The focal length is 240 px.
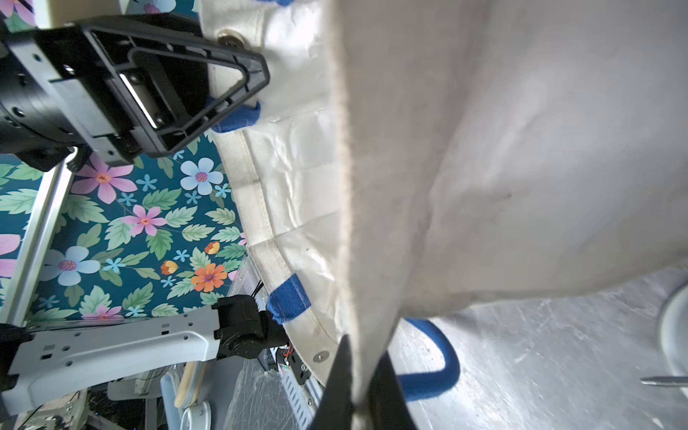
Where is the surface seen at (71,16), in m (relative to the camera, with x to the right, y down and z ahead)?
(-0.144, -0.091, 0.122)

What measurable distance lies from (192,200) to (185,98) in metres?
0.536

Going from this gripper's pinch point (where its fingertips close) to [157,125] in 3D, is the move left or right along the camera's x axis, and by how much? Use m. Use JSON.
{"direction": "left", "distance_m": 0.119}

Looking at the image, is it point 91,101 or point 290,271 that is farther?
point 290,271

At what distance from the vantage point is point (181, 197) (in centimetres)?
58.8

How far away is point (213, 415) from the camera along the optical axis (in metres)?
0.625

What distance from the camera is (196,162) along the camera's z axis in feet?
1.886

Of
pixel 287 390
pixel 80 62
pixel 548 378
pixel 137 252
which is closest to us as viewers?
pixel 80 62

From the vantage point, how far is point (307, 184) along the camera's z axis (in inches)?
10.78

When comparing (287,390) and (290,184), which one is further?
(287,390)

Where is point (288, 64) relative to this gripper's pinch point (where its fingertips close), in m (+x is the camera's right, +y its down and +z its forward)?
(-0.048, -0.150, 0.081)

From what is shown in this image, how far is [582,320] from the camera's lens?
221mm

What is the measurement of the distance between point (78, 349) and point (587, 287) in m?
0.537

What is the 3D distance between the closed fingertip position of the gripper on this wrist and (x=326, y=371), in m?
0.153

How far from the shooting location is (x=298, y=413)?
1.406 ft

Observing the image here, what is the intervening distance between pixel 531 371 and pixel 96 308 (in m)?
0.859

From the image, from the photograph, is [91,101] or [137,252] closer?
[91,101]

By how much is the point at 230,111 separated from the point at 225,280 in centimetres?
70.6

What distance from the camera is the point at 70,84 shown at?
124 millimetres

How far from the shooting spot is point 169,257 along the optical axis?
0.624 m

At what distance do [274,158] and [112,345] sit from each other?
0.292 meters

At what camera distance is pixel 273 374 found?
50.1cm

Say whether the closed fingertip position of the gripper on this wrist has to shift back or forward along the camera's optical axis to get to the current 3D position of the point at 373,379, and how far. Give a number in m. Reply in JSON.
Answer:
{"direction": "back", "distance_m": 0.024}

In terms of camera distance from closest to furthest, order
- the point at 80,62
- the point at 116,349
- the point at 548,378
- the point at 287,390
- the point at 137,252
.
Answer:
the point at 80,62, the point at 548,378, the point at 116,349, the point at 287,390, the point at 137,252

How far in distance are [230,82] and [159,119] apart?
1.89 inches

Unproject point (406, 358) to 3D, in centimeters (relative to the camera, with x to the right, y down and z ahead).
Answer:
(7.1, 18.5, 32.1)

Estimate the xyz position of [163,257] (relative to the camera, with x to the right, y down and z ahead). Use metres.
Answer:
(-0.488, 0.114, 0.616)
